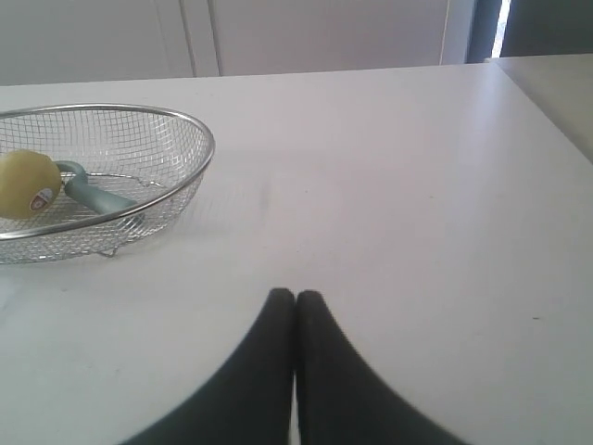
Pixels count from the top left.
(1) What's the camera's distance to the spot at <171, 353> (cm)? A rough figure will do.
Solution: 30 cm
(2) farther from camera: the spot at <455, 369> or the spot at <40, 53>?
Solution: the spot at <40, 53>
(3) Which of the two, the spot at <545, 108> or the spot at <190, 346>, is further from the camera?
Solution: the spot at <545, 108>
(4) Find the distance between the spot at <545, 108> and the spot at <190, 346>. In cm, please. A rough figure will do.
Solution: 51 cm
(5) How far does the camera sit from the spot at <69, 166> (cm)? A rough figure will do.
Solution: 47 cm
(6) Depth reading at the spot at <64, 19> (cm)? A rough figure will do.
Solution: 94 cm
(7) How far apart, point to point, are the spot at <64, 19> and the spot at <40, 53> (cm)? A rough figure will do.
Solution: 10 cm
